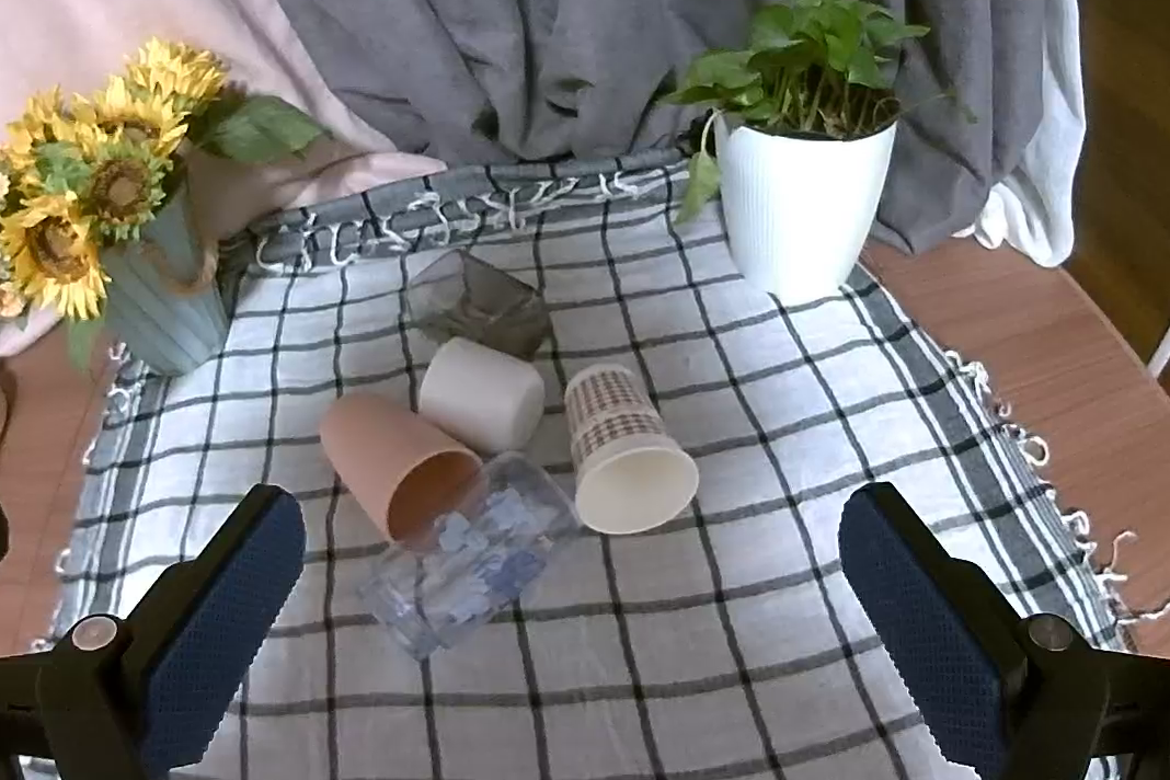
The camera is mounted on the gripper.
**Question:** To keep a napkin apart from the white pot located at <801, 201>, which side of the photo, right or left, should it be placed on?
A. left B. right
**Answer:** A.

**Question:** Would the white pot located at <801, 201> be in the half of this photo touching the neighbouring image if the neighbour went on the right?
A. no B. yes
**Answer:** B.

